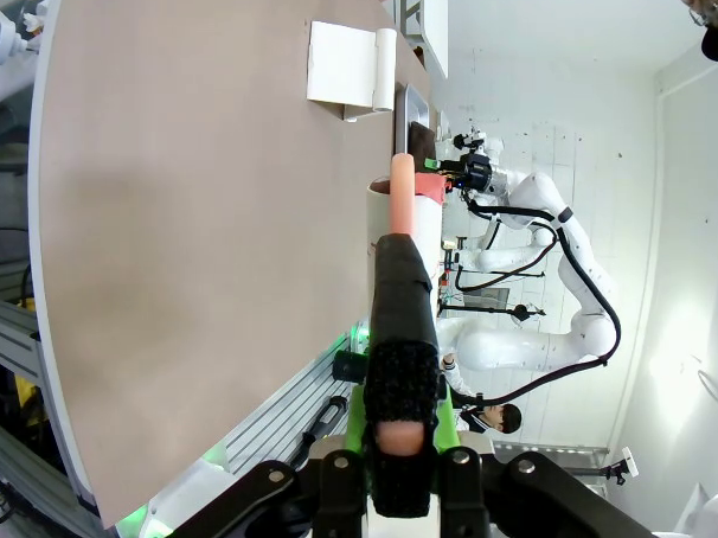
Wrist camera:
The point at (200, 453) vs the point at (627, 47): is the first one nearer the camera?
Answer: Yep
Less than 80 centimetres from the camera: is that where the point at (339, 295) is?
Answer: Yep
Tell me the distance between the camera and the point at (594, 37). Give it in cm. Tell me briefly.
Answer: It's 270.1 centimetres away.
